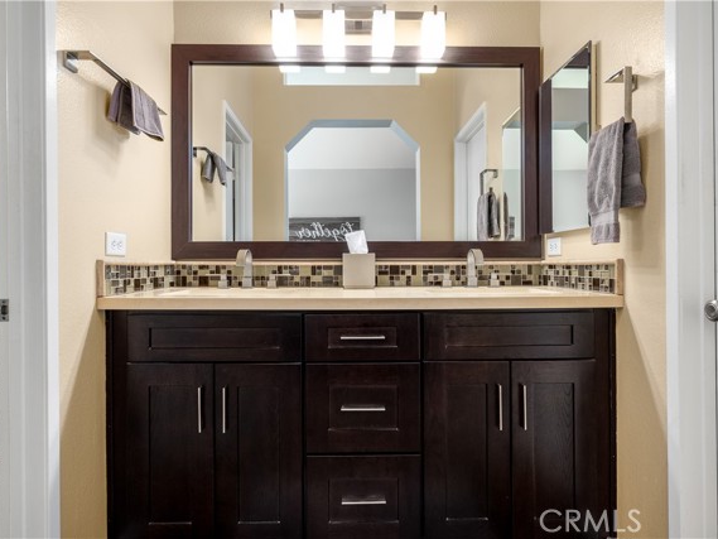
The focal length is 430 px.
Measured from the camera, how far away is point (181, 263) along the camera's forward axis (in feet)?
6.36

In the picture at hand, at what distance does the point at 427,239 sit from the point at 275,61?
106 cm

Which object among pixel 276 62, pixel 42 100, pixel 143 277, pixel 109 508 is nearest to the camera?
pixel 42 100

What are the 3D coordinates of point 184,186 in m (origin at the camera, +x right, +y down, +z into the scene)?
(-0.78, -0.37, 1.94)

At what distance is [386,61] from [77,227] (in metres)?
1.44

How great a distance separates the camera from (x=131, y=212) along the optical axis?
1605 mm

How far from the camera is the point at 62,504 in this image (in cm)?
121

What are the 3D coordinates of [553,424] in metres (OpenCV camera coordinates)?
(0.62, 0.49, 1.38)

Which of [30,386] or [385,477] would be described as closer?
[30,386]

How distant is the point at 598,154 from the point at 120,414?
1.74 meters

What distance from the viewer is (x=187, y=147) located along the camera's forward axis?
1.94 m

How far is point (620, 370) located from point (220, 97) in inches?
76.2

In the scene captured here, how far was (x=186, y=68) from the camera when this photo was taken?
1949 millimetres

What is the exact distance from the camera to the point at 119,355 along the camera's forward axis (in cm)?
138

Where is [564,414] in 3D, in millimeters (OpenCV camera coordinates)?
(656, 463, 1390)

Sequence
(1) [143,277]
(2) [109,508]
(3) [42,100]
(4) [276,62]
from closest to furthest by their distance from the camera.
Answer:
(3) [42,100] < (2) [109,508] < (1) [143,277] < (4) [276,62]

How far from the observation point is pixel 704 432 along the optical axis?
117 cm

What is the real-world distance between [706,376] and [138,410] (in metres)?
1.64

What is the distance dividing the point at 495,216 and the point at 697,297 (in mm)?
942

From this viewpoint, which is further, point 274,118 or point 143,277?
point 274,118

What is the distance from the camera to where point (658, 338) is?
124 cm

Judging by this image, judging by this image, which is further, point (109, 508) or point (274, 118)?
point (274, 118)

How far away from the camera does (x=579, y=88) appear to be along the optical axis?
1.65m
